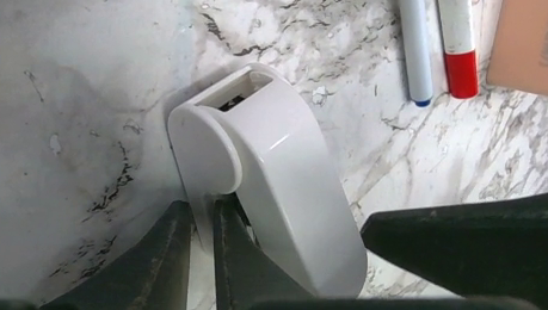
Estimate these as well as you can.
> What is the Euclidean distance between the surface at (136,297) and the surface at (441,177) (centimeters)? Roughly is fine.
about 25 centimeters
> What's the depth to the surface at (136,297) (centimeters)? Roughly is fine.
about 8 centimeters
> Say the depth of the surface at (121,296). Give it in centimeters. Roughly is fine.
about 8 centimeters
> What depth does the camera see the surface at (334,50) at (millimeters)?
about 185 millimeters
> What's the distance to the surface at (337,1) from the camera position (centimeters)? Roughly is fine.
about 18 centimeters
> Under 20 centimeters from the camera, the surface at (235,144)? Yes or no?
yes
